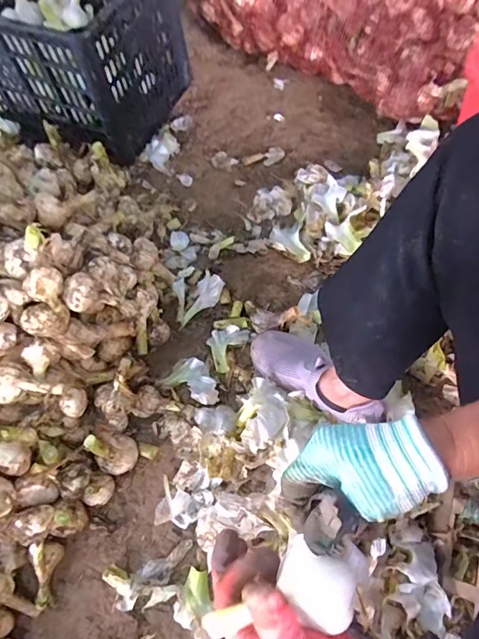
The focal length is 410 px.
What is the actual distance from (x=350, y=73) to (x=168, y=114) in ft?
1.284

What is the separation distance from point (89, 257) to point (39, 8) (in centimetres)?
69.5

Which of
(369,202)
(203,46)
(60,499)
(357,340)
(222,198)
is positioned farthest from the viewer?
(203,46)

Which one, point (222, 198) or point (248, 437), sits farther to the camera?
point (222, 198)

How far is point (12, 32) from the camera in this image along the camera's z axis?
0.795 metres

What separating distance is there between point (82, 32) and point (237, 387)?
0.587 meters

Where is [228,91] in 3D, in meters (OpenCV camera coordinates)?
(-0.013, -0.490, 1.058)

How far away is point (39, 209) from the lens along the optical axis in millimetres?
666

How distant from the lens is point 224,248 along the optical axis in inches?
31.83

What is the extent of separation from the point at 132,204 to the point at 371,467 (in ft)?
2.343

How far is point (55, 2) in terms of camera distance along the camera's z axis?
0.992 metres

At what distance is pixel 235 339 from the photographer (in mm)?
691

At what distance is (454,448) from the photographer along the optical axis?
227mm

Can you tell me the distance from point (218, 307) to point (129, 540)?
0.397m

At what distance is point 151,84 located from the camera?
0.946 metres

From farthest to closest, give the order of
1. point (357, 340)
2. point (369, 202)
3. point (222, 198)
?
1. point (222, 198)
2. point (369, 202)
3. point (357, 340)

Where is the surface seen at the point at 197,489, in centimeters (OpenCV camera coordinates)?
(-5.8, 25.5, 56.4)

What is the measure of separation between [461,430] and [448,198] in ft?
0.691

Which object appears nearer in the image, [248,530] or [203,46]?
[248,530]

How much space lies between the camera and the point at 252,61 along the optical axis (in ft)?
3.568

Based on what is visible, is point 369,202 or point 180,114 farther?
point 180,114

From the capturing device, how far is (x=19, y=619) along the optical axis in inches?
20.49

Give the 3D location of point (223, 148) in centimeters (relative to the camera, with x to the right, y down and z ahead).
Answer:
(-2.3, -33.9, 96.3)
